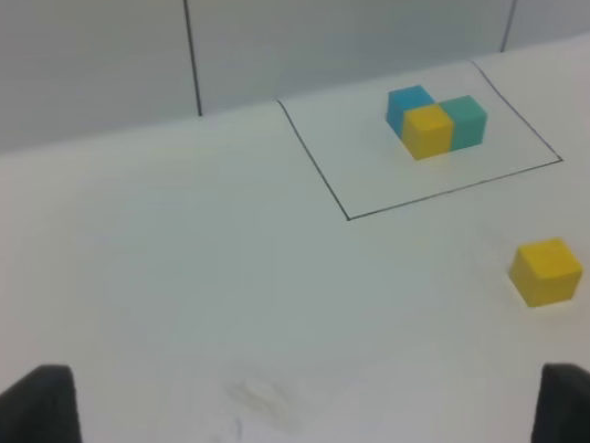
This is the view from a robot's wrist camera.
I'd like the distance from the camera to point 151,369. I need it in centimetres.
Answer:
51.6
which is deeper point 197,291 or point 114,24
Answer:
point 114,24
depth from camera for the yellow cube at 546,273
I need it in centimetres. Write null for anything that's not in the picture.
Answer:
52.2
